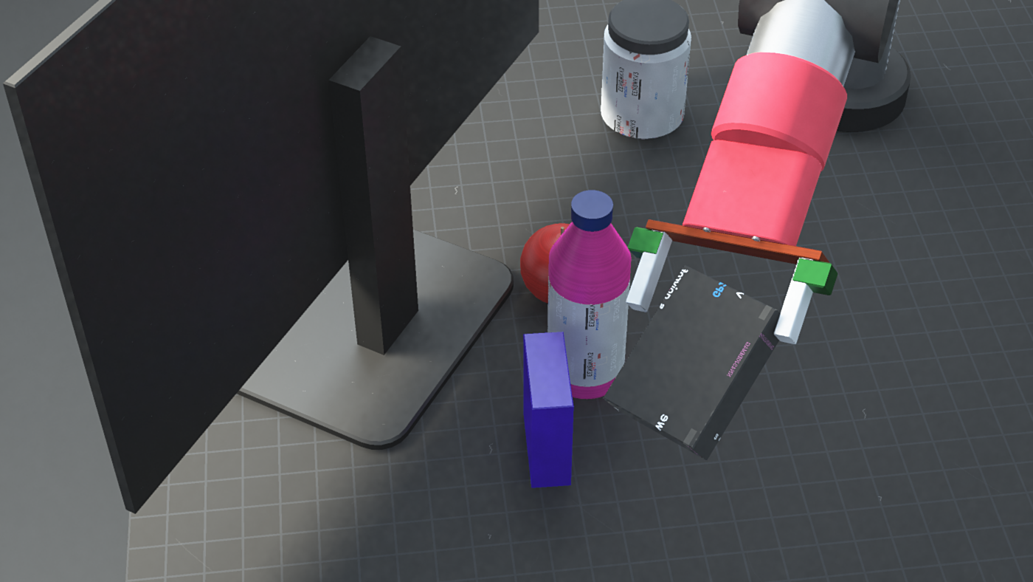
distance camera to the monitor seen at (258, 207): 3.7 feet
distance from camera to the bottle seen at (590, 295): 4.0 feet
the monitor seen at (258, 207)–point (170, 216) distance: 0.3 feet
